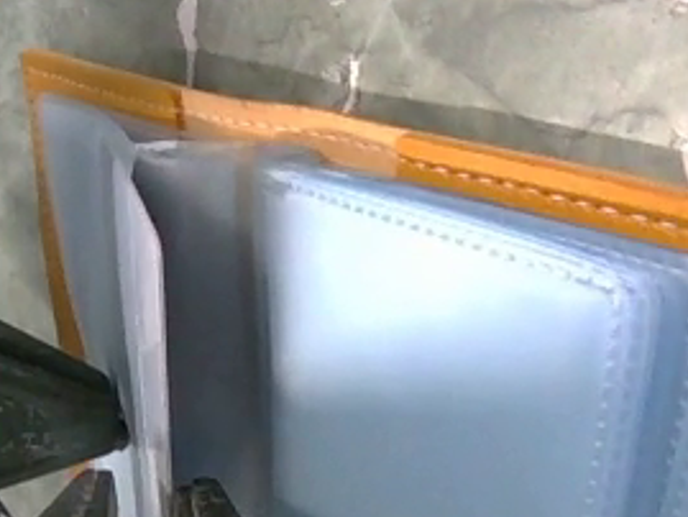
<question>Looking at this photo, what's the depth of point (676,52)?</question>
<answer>103 mm</answer>
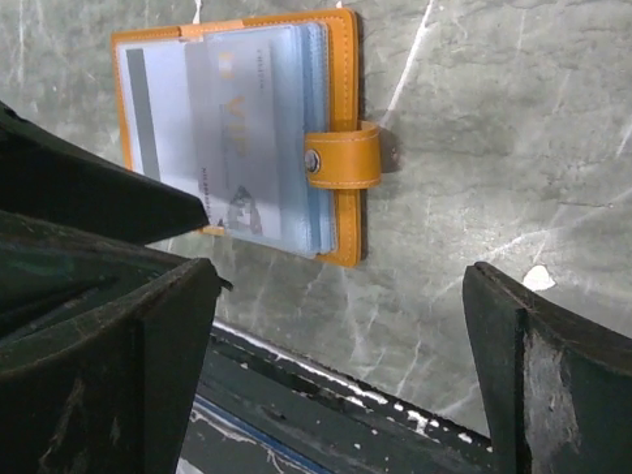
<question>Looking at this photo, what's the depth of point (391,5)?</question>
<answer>179 mm</answer>
